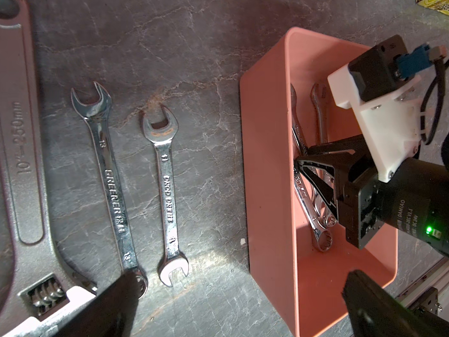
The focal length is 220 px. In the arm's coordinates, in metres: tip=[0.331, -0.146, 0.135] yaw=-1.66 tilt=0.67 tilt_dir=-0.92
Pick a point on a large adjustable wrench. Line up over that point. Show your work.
Large adjustable wrench: pixel (50, 291)
Where the gripper would land: (177, 214)
Offset right in the picture ≈ -0.088 m
Offset up in the picture ≈ -0.037 m
Picture right, in the arm's axes = (cos(yaw), sin(yaw)) = (cos(-1.66), sin(-1.66)) = (-0.089, -0.996)
Picture up, in the arm's axes = (-sin(yaw), cos(yaw)) = (0.996, -0.089)
Move = offset right × picture right + offset up × picture up = -0.088 × (-0.089, -0.996) + (-0.037) × (0.996, -0.089) = (-0.029, 0.091) m
Target = tip + move = (0.331, -0.146) + (-0.029, 0.091) = (0.302, -0.055) m
Distance to move = √((-0.029)² + 0.091²) = 0.096 m
Lined up already (within 0.02 m)? 0.096 ≥ 0.02, so no
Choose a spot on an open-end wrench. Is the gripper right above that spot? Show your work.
Open-end wrench: pixel (93, 112)
Where the gripper would land: (177, 214)
Offset right in the picture ≈ -0.061 m
Offset up in the picture ≈ 0.082 m
Picture right, in the arm's axes = (cos(yaw), sin(yaw)) = (cos(-1.66), sin(-1.66)) = (-0.089, -0.996)
Picture up, in the arm's axes = (-sin(yaw), cos(yaw)) = (0.996, -0.089)
Move = offset right × picture right + offset up × picture up = -0.061 × (-0.089, -0.996) + 0.082 × (0.996, -0.089) = (0.087, 0.053) m
Target = tip + move = (0.331, -0.146) + (0.087, 0.053) = (0.418, -0.093) m
Distance to move = √(0.087² + 0.053²) = 0.102 m
Lined up (within 0.02 m)? 0.102 ≥ 0.02, so no
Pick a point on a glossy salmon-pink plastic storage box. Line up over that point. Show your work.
Glossy salmon-pink plastic storage box: pixel (294, 278)
Where the gripper would land: (177, 214)
Offset right in the picture ≈ 0.069 m
Offset up in the picture ≈ -0.037 m
Picture right, in the arm's axes = (cos(yaw), sin(yaw)) = (cos(-1.66), sin(-1.66)) = (-0.089, -0.996)
Picture up, in the arm's axes = (-sin(yaw), cos(yaw)) = (0.996, -0.089)
Move = offset right × picture right + offset up × picture up = 0.069 × (-0.089, -0.996) + (-0.037) × (0.996, -0.089) = (-0.043, -0.065) m
Target = tip + move = (0.331, -0.146) + (-0.043, -0.065) = (0.288, -0.211) m
Distance to move = √((-0.043)² + (-0.065)²) = 0.078 m
Lined up already (within 0.02 m)? 0.078 ≥ 0.02, so no
